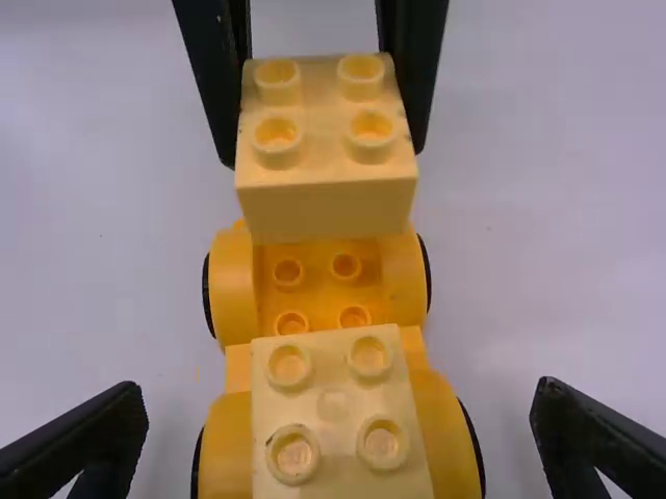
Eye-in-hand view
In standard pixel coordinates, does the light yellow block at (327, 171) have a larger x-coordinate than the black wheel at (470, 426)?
No.
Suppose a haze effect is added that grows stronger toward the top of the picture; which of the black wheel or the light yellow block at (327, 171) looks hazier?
The light yellow block.
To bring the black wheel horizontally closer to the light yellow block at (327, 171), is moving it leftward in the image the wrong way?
No.
